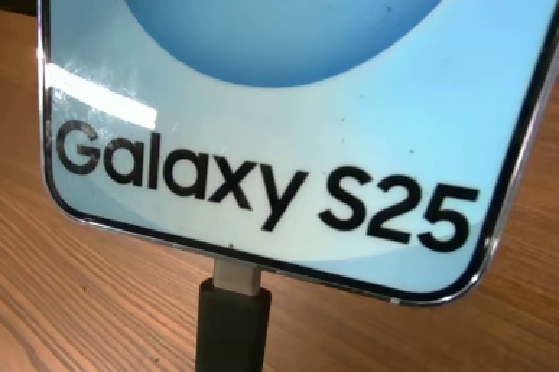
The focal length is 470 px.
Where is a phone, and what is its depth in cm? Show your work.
Location: (291, 131)
Endpoints: (44, 149), (529, 149)
Size in pixels = 529 - 44 = 485 px
Physical size ≈ 6.7 cm
Distance from the camera = focal length · physical size / size in pixels = 470 · 6.7 / 485 = 6.5 cm
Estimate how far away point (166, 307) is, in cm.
39.7
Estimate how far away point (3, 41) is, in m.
0.586
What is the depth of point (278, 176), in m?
0.064
